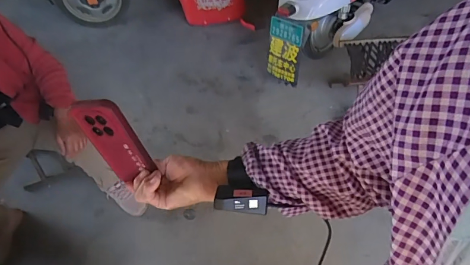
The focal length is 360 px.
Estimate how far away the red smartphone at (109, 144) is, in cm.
52.7
